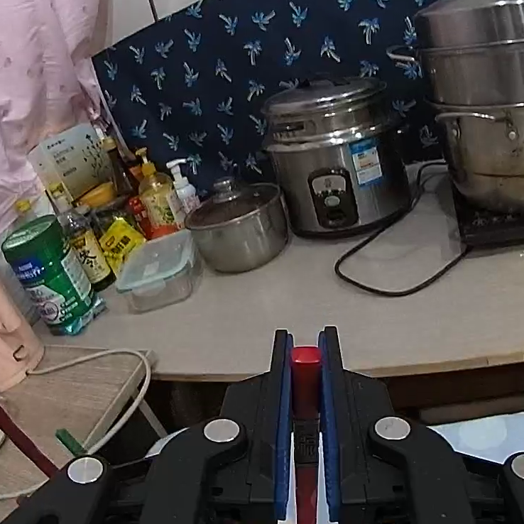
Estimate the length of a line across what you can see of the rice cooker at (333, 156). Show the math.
Physical span ≈ 22.3 cm
Edge pixels: (273, 165), (399, 148)
Span in pixels = √((399 − 273)² + (165 − 148)²) = 127 px
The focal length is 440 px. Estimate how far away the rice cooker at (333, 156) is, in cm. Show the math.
Depth = focal length × physical span / span in pixels = 440 × 22.3 / 127 = 77.3 cm
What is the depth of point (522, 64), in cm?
48.7
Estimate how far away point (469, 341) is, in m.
0.475
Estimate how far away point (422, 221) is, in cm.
77.8
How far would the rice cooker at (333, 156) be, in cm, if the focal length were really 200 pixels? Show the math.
Depth = focal length × physical span / span in pixels = 200 × 22.3 / 127 = 35.1 cm
